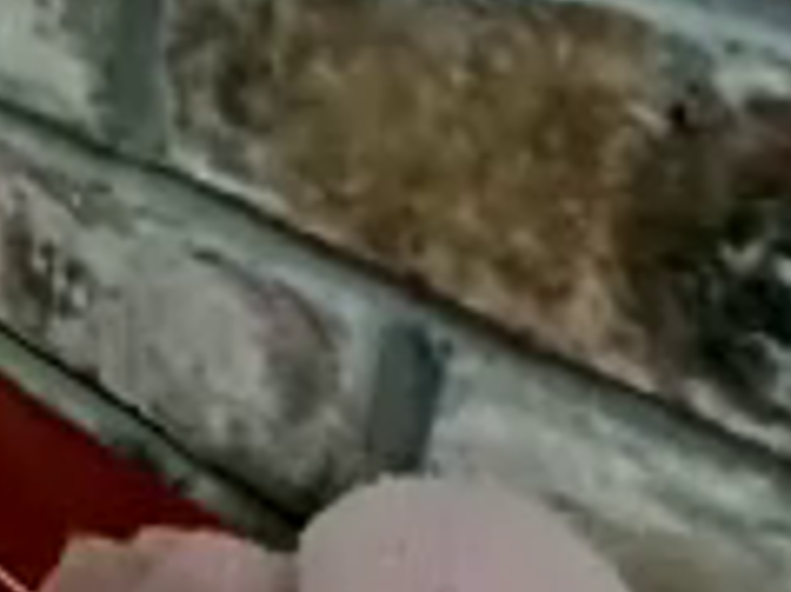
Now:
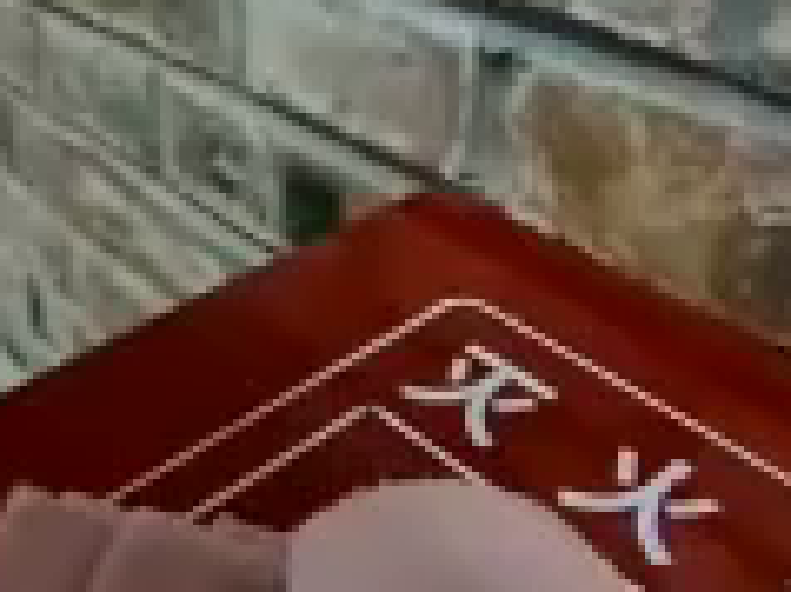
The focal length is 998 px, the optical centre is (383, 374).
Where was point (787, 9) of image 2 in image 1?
out of view
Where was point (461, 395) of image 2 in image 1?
out of view
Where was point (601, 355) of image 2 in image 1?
out of view
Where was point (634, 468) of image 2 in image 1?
out of view
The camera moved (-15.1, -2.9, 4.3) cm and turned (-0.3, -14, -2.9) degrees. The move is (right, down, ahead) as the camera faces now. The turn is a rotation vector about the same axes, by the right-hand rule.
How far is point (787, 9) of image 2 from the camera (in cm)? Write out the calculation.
Match in image 1: out of view, so can't triangulate
Depth by eye ~ 18.8 cm
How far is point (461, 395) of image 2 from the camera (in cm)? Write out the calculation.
Match in image 1: out of view, so can't triangulate
Depth by eye ~ 18.5 cm
